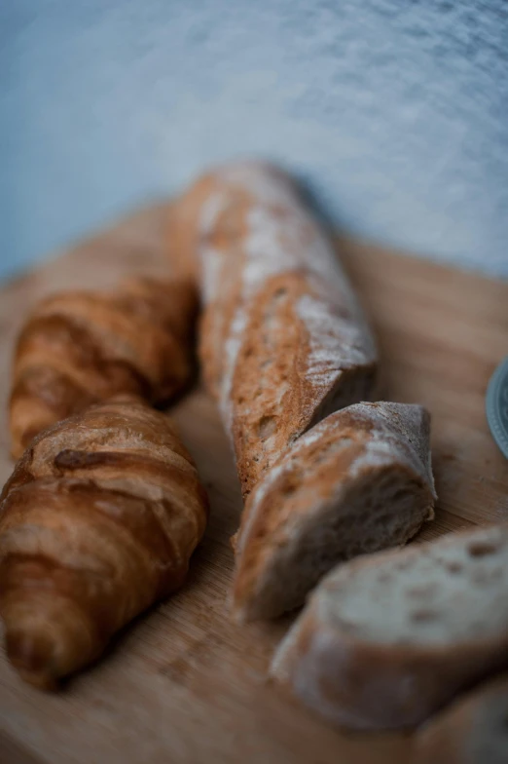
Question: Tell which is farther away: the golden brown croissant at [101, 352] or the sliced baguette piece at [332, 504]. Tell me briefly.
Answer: The golden brown croissant is further.

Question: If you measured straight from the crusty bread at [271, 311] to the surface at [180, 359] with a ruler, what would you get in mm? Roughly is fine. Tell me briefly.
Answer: 56 millimetres

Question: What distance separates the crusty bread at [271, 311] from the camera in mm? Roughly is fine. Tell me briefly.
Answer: It's roughly 480 millimetres from the lens.

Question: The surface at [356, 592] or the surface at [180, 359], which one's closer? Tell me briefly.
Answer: The surface at [356, 592] is closest.

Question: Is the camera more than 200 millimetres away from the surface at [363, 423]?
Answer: yes

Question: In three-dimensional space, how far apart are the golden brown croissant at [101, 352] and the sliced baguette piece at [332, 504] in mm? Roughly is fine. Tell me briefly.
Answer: I get 168 millimetres.

